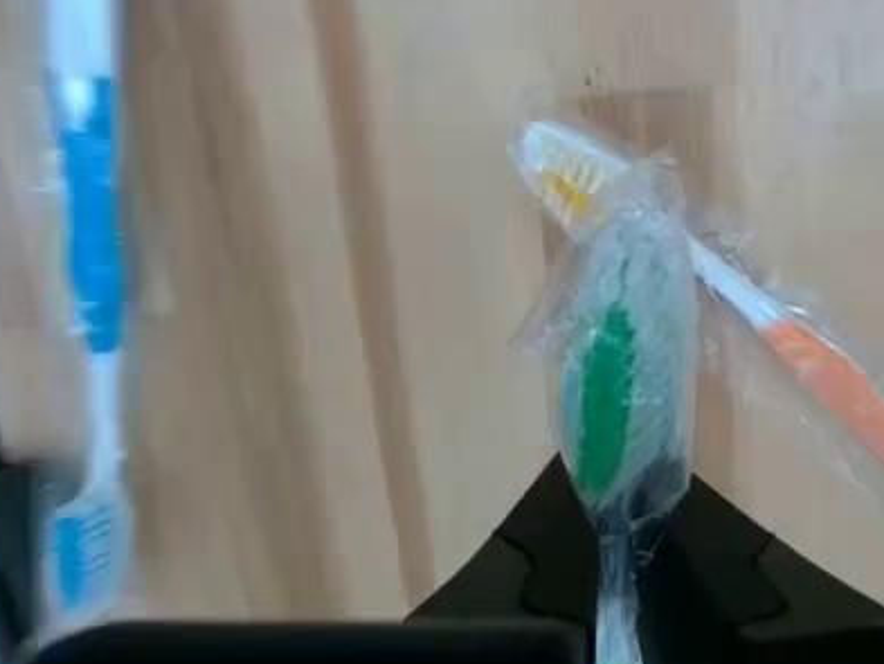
tip-to-blue-and-white toothbrush located at x=88, y=525 offset ... 0.117 m to the left, 0.043 m down, 0.049 m forward
